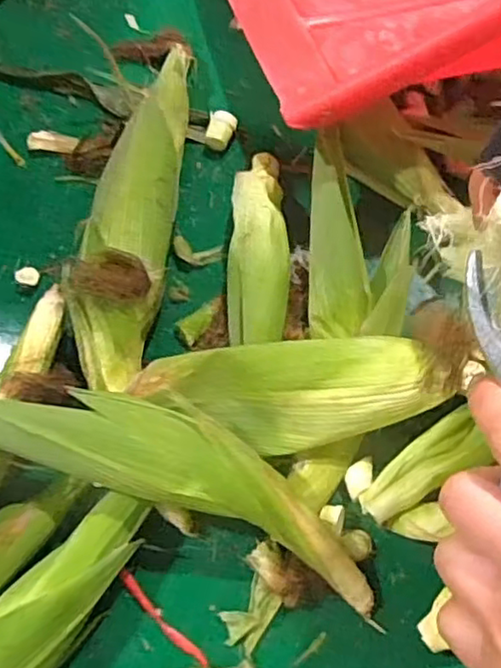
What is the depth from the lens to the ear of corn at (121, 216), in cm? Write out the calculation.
Opposite edges: (189, 50), (86, 382)
Actual span across the view ≈ 28.4 cm
Apparent span = √((189 - 86)² + (382 - 50)²) = 348 px
Focal length ≈ 640 px
Depth = focal length × actual span / apparent span = 640 × 28.4 / 348 = 52.2 cm
